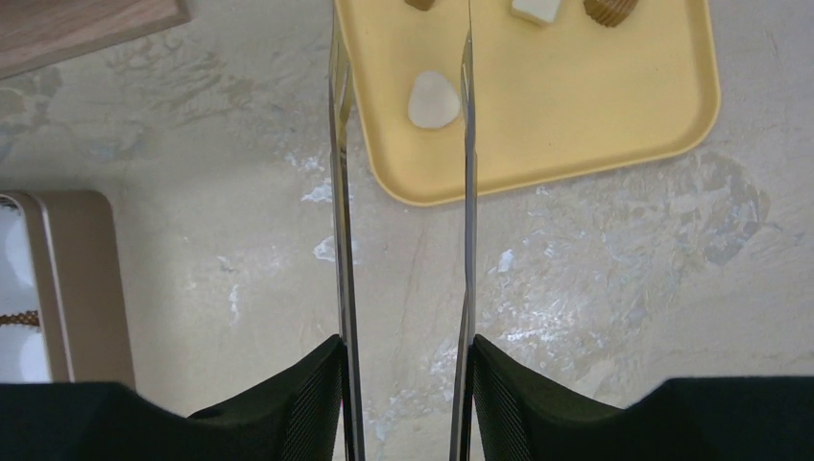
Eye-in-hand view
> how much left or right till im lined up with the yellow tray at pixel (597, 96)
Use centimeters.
12.3 centimeters to the right, approximately.
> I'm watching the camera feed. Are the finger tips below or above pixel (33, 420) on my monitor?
In the photo, the finger tips are above pixel (33, 420).
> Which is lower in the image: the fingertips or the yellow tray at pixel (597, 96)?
The fingertips are lower in the image.
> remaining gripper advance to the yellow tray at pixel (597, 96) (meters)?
About 0.173 meters.
